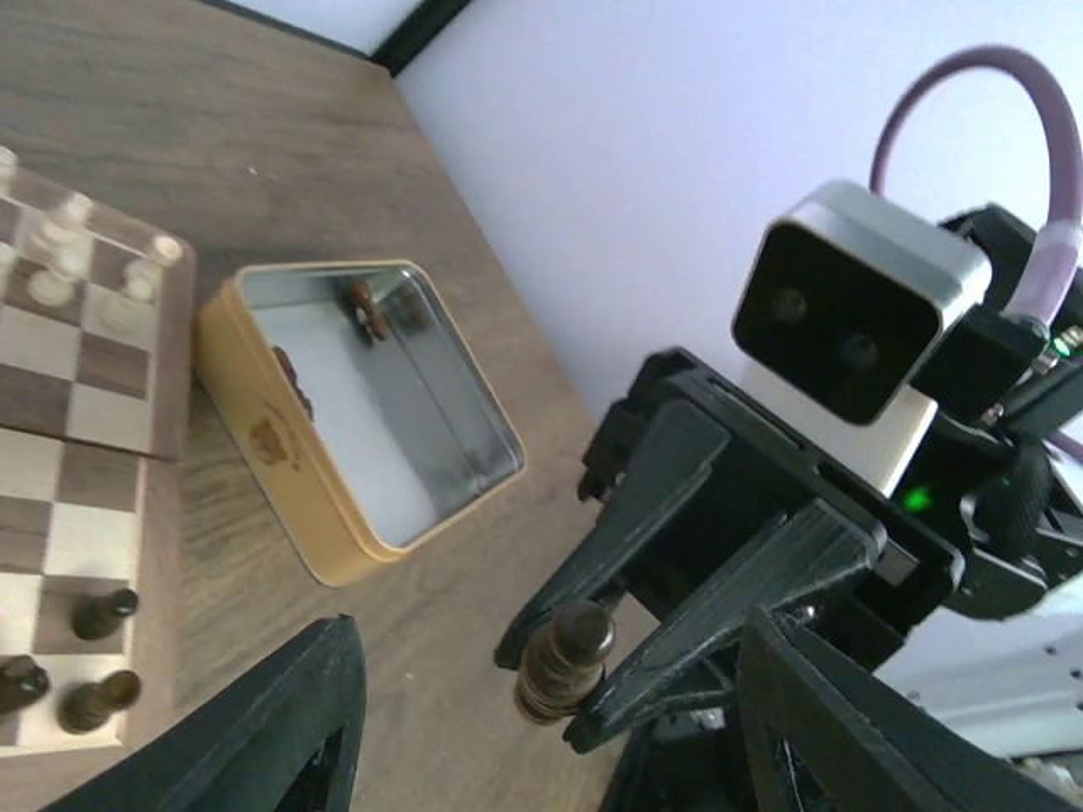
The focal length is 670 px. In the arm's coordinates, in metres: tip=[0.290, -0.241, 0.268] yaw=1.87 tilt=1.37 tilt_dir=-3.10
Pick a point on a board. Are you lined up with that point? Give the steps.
Board: at (88, 381)
Where the gripper would land if it went straight down: below the picture
Offset right in the picture ≈ -0.055 m
Offset up in the picture ≈ 0.181 m
Picture right, in the arm's axes = (cos(yaw), sin(yaw)) = (cos(1.87), sin(1.87)) = (-0.295, 0.956)
Picture up, in the arm's axes = (-sin(yaw), cos(yaw)) = (-0.956, -0.295)
Move = offset right · picture right + offset up · picture up = -0.055 · (-0.295, 0.956) + 0.181 · (-0.956, -0.295) = (-0.157, -0.106) m
New position = tip + move = (0.290, -0.241) + (-0.157, -0.106) = (0.133, -0.347) m
Distance to move = √((-0.157)² + (-0.106)²) = 0.189 m
Lined up (within 0.02 m)? 0.189 ≥ 0.02, so no
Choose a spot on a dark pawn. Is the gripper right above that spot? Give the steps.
Dark pawn: at (98, 616)
Where the gripper would land if it went straight down: below the picture
Offset right in the picture ≈ -0.007 m
Offset up in the picture ≈ 0.080 m
Picture right, in the arm's axes = (cos(yaw), sin(yaw)) = (cos(1.87), sin(1.87)) = (-0.295, 0.956)
Picture up, in the arm's axes = (-sin(yaw), cos(yaw)) = (-0.956, -0.295)
Move = offset right · picture right + offset up · picture up = -0.007 · (-0.295, 0.956) + 0.080 · (-0.956, -0.295) = (-0.074, -0.030) m
New position = tip + move = (0.290, -0.241) + (-0.074, -0.030) = (0.216, -0.271) m
Distance to move = √((-0.074)² + (-0.030)²) = 0.080 m
Lined up (within 0.02 m)? 0.080 ≥ 0.02, so no
